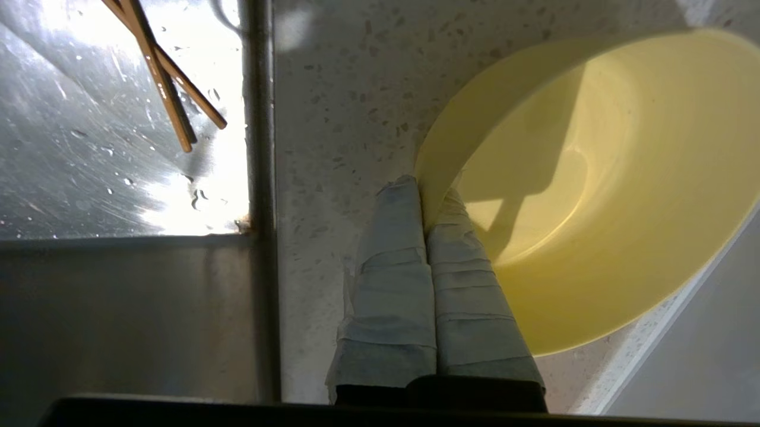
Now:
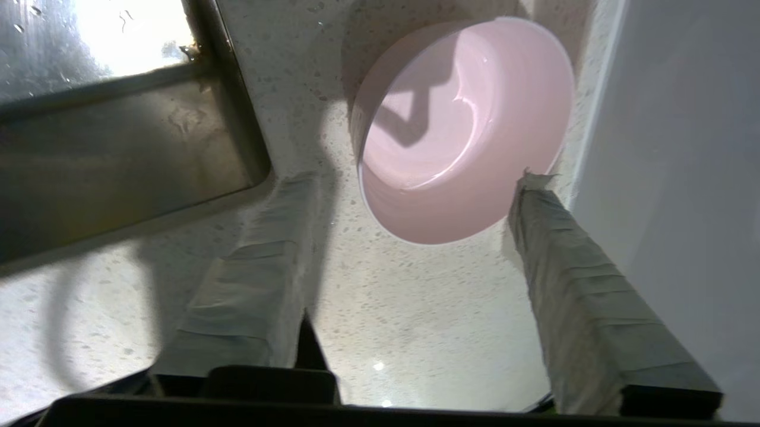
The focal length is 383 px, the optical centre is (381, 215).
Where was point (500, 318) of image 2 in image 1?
out of view
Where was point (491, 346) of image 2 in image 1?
out of view
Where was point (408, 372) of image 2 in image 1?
out of view
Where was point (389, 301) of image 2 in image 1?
out of view
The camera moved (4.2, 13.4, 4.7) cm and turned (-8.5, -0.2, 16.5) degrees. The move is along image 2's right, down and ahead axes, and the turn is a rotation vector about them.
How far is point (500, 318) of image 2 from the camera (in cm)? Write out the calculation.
In image 1: out of view, so can't triangulate
Depth ~ 38.9 cm
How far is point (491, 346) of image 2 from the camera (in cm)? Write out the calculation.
In image 1: out of view, so can't triangulate
Depth ~ 41.3 cm
